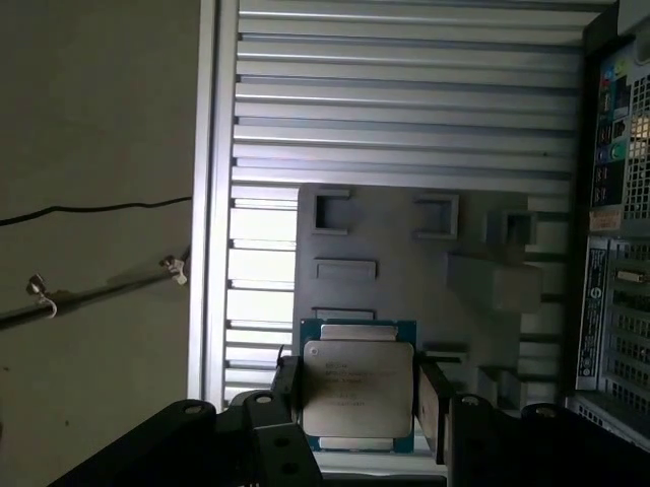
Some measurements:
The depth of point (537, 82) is 38 centimeters.
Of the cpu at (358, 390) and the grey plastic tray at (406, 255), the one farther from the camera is the grey plastic tray.
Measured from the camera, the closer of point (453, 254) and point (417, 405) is point (417, 405).
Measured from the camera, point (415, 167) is 38 centimeters away.
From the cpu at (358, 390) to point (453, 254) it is 25 centimeters.
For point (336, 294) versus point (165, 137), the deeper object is point (165, 137).
